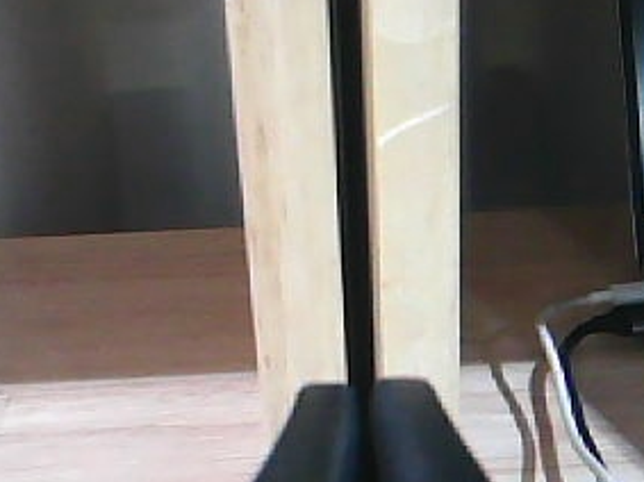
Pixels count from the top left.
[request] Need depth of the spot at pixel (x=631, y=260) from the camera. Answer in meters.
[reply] 0.490 m
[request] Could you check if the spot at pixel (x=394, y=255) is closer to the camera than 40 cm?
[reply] Yep
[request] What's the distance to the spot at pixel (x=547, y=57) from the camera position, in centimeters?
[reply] 56.5 cm
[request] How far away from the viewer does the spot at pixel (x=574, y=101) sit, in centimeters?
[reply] 56.9 cm
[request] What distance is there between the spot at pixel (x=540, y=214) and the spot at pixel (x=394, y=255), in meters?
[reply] 0.389 m
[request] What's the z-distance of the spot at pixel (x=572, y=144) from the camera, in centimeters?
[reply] 57.7 cm
